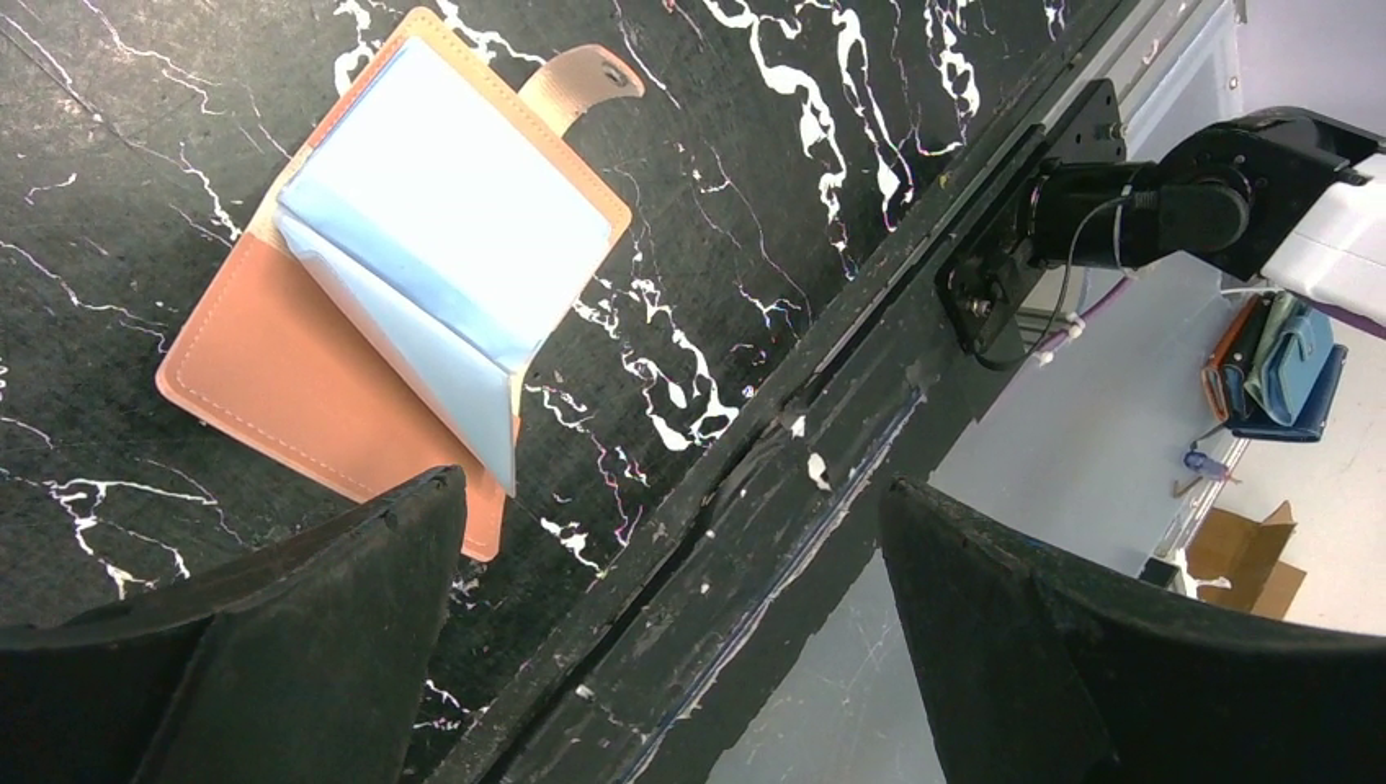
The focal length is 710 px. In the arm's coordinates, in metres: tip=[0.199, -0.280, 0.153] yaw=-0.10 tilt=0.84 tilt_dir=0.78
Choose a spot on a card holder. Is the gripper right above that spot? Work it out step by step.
Card holder: pixel (272, 371)
Going straight down, the gripper lands at: (486, 384)
Error right in the picture ≈ -0.061 m
Error up in the picture ≈ 0.015 m
Picture right, in the arm's axes = (cos(yaw), sin(yaw)) = (cos(-0.10), sin(-0.10)) = (0.995, -0.100)
Picture up, in the arm's axes = (-sin(yaw), cos(yaw)) = (0.100, 0.995)
Move = error right × picture right + error up × picture up = -0.061 × (0.995, -0.100) + 0.015 × (0.100, 0.995) = (-0.059, 0.021) m
Target = tip + move = (0.199, -0.280) + (-0.059, 0.021) = (0.140, -0.259) m
Distance to move = √((-0.059)² + 0.021²) = 0.063 m
Lined up (within 0.02 m)? 0.063 ≥ 0.02, so no
